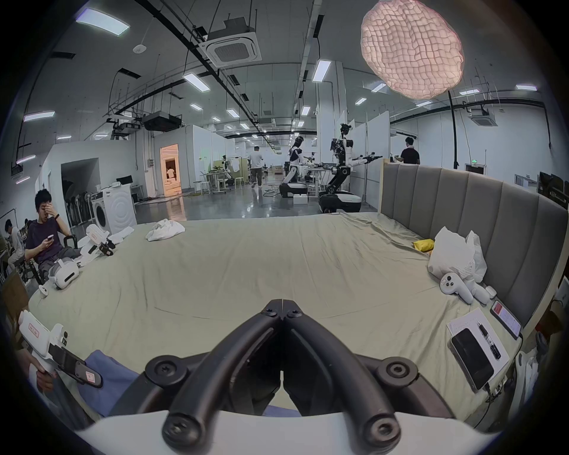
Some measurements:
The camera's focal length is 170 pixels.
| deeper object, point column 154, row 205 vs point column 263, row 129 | point column 263, row 129 |
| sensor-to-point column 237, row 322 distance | 1.1 ft |
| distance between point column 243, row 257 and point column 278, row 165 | 21.2 ft |
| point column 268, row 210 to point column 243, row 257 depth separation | 8.9 ft |
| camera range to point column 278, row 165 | 21.3 ft |
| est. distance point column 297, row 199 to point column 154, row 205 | 16.2 ft |
